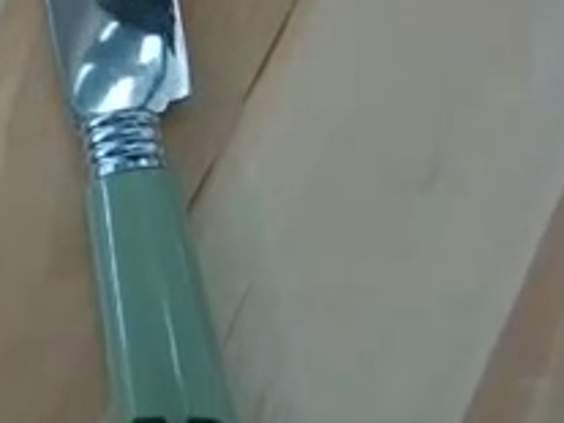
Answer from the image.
the point at (224,143) depth from viewpoint (meters)	0.121
the point at (34,64) depth (meters)	0.120
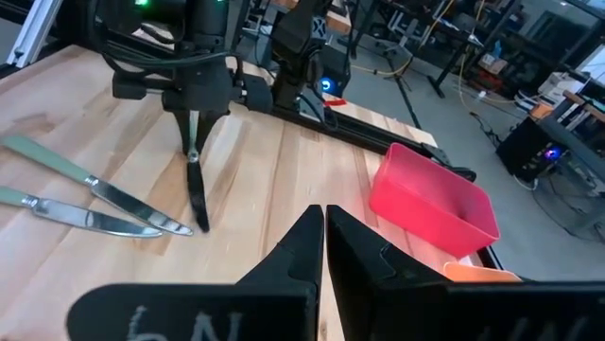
the point at (399,224) depth from viewpoint (meters)	0.471
the point at (420,118) depth (meters)	3.284
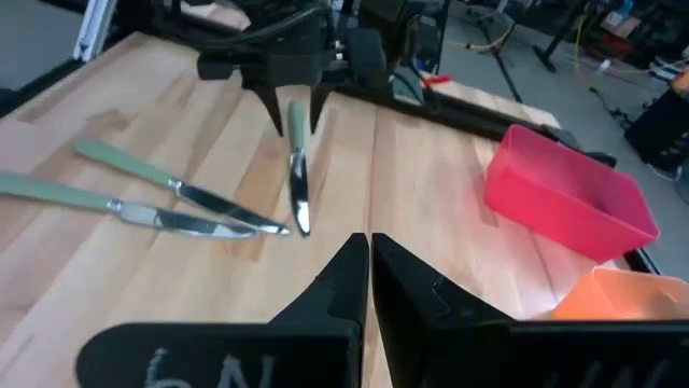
the point at (439,247) depth from viewpoint (meters)	0.379
the point at (638,52) depth (meters)	4.390
